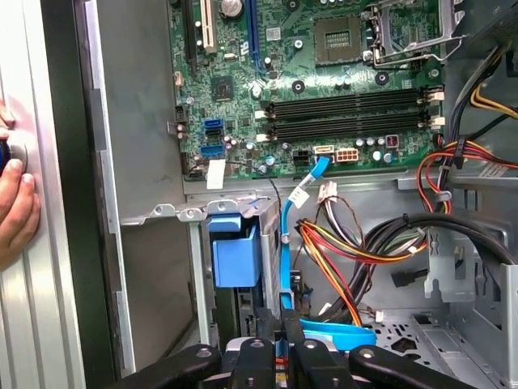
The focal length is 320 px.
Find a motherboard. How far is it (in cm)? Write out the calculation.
Pixel: (283, 87)
Endpoints: (174, 89), (441, 85)
Apparent span = sqrt((441 - 174)^2 + (89 - 85)^2) = 267 px
Actual span ≈ 24.1 cm
Distance = focal length * actual span / apparent span = 320 * 24.1 / 267 = 28.9 cm
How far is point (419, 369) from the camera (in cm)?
9.5
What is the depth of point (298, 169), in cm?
30.2
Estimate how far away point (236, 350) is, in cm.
11.4
